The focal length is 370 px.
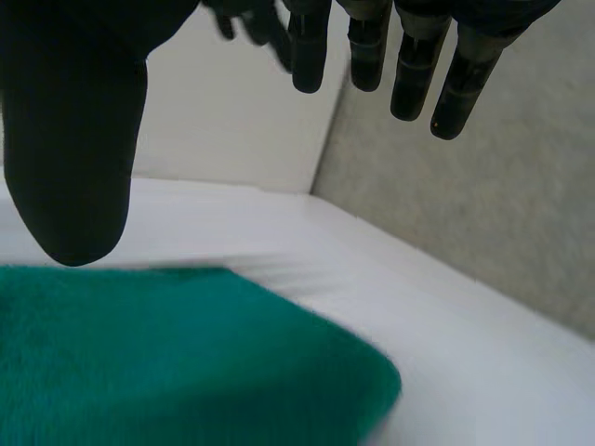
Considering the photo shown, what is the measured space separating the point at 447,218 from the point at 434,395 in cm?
41.1

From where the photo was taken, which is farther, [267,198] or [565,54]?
[267,198]

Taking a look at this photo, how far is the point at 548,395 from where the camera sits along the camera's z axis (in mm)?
339

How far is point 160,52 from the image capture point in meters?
0.568

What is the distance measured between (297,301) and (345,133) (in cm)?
54.5

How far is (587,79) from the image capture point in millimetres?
499

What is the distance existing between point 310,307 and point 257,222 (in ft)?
0.732

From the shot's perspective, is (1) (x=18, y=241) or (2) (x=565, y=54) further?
(2) (x=565, y=54)

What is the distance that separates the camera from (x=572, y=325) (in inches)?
19.94

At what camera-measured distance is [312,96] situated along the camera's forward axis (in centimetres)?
78.3

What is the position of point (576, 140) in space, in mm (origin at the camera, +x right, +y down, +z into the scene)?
(395, -111, 507)

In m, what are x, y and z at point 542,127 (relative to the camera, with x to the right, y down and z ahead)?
(0.368, -0.137, 0.538)

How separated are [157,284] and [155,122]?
1.239ft

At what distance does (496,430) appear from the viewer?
0.904ft

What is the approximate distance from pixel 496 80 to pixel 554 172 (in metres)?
0.175

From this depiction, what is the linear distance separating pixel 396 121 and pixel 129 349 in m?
0.648

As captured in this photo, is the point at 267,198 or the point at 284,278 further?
the point at 267,198

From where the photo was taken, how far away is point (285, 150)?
0.793m

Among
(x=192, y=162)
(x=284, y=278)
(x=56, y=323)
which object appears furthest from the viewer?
(x=192, y=162)

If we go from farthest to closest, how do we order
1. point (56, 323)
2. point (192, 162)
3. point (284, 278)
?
point (192, 162) → point (284, 278) → point (56, 323)

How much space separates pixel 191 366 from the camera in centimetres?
23.5

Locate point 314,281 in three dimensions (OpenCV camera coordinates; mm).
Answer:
(24, 72, 430)

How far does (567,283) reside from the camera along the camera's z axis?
513 millimetres
